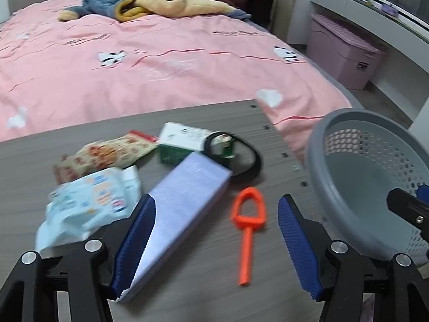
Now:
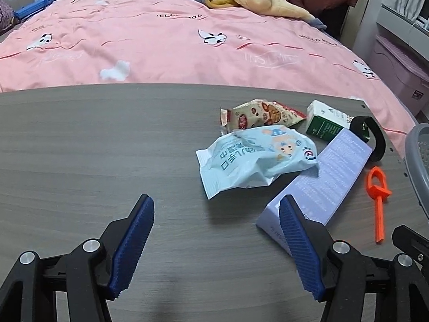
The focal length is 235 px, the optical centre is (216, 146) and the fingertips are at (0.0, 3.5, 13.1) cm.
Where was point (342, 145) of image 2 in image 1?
[180, 178]
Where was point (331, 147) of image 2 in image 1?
[164, 184]
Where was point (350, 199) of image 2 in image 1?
[199, 238]
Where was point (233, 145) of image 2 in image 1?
[53, 204]
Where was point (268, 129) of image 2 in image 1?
[92, 177]
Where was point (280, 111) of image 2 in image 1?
[117, 149]
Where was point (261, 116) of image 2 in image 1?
[88, 163]
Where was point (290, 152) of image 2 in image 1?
[106, 202]
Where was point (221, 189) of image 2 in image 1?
[42, 248]
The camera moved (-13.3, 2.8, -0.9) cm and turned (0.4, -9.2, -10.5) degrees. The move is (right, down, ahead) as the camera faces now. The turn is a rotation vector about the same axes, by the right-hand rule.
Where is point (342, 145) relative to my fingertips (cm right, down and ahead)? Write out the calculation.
In image 1: (180, 178)
Lens distortion: too large to triangulate
Depth by eye ~ 21.7 cm
Right of the camera ~ 13.0 cm
Down from the camera ~ -0.1 cm
From the fingertips = (right, down, depth) - fingertips = (13.0, -0.1, 21.7) - (0.0, 3.5, 13.1) = (13.0, -3.6, 8.6) cm
Between the fingers? no
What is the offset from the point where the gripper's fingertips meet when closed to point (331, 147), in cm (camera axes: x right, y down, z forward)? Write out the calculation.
In image 1: (164, 184)
Lens distortion: too large to triangulate
Depth by eye ~ 21.3 cm
Right of the camera ~ 11.4 cm
Down from the camera ~ 0.2 cm
From the fingertips = (right, down, depth) - fingertips = (11.4, 0.2, 21.3) - (0.0, 3.5, 13.1) = (11.4, -3.3, 8.2) cm
Between the fingers? no
